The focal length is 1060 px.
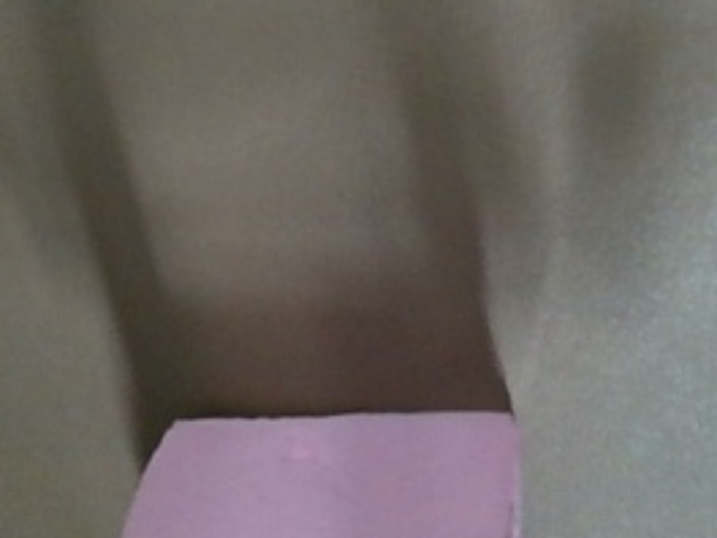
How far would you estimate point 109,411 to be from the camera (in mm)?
202

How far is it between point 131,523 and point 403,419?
0.05m

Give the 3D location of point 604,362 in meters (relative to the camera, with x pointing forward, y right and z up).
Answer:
(0.179, 0.042, -0.016)

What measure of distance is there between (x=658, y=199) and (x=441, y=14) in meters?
0.04

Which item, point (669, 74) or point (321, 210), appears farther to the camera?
point (321, 210)

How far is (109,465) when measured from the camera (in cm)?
20.9

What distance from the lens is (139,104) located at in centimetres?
17.0

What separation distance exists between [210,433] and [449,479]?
0.145ft

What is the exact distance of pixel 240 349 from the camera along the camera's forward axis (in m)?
0.19

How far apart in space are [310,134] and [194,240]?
0.03m

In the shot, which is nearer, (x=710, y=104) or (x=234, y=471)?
(x=710, y=104)

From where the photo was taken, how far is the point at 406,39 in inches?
6.17

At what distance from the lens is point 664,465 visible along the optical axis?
0.19 m

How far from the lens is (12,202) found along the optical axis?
183mm

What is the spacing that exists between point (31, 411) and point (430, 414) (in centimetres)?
7.9

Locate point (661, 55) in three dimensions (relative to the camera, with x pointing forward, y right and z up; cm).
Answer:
(15.2, 4.4, 3.1)

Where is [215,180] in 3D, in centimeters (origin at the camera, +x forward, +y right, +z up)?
(17.4, -2.3, 1.5)

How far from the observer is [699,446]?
0.18m

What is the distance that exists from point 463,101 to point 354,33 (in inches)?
0.76

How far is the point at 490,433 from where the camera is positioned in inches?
7.15

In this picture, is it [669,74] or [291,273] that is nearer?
[669,74]
